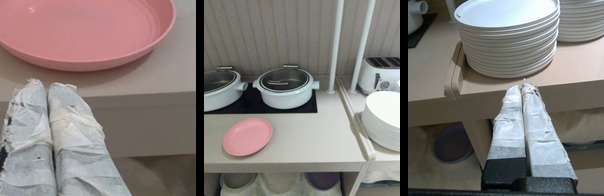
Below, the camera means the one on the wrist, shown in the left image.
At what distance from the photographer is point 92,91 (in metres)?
0.40

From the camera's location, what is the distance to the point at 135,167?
85.1 cm

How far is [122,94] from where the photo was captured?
402mm

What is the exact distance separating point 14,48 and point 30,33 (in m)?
0.06

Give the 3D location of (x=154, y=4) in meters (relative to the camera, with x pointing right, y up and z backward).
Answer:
(0.059, 0.102, -0.494)

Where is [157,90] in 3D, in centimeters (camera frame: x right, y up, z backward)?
(5.2, 0.6, -40.8)

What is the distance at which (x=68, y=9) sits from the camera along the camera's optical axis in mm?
497

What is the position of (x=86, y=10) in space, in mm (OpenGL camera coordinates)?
(-15, 99, -497)

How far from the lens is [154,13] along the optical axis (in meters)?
0.49

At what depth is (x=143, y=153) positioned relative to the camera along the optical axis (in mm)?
467

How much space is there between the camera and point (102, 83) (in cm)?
41.1

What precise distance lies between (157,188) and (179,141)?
1.278 ft

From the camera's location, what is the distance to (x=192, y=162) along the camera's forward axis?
0.88m

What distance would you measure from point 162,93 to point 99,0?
162mm

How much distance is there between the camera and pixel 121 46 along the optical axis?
45.3 centimetres
